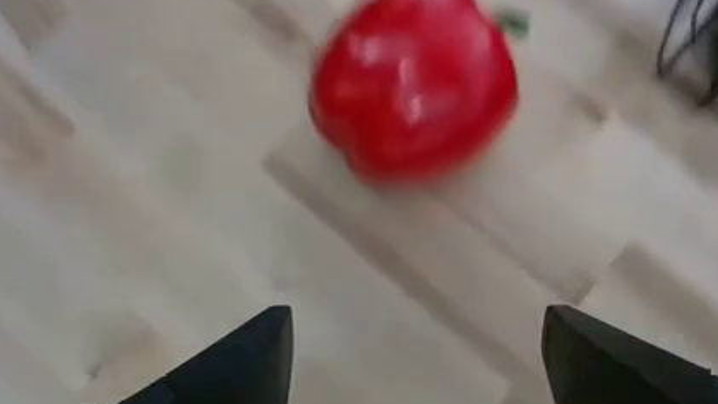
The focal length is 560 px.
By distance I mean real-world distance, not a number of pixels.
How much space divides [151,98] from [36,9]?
0.081 meters

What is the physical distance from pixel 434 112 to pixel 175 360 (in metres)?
0.155

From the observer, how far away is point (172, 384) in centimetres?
7.2

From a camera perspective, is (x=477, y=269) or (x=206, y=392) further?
(x=477, y=269)

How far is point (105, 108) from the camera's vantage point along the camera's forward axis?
27.9 cm

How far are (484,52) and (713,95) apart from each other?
5.56 inches

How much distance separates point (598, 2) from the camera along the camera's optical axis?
0.285m

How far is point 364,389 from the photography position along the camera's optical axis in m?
0.239

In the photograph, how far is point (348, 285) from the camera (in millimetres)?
251

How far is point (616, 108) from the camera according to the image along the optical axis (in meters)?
0.269

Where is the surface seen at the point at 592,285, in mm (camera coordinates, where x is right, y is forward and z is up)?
(106, 247, -38)

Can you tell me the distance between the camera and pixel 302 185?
0.265 metres

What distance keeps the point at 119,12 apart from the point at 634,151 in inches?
10.43

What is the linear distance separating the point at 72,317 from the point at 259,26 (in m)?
0.165

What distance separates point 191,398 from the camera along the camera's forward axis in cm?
6.8

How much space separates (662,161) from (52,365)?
29.6 cm

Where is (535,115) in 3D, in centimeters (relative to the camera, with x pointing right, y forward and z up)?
(8.6, 27.0, 4.2)

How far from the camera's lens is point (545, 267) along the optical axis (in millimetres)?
250

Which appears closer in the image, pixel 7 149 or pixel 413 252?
pixel 413 252

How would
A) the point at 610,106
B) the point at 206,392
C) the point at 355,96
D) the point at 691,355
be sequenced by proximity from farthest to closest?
the point at 610,106 → the point at 691,355 → the point at 355,96 → the point at 206,392

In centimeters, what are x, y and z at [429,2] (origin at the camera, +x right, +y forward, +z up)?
(2.6, 20.9, 7.3)

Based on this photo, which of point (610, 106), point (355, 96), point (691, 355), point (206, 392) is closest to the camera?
point (206, 392)

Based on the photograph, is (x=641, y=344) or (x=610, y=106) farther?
(x=610, y=106)
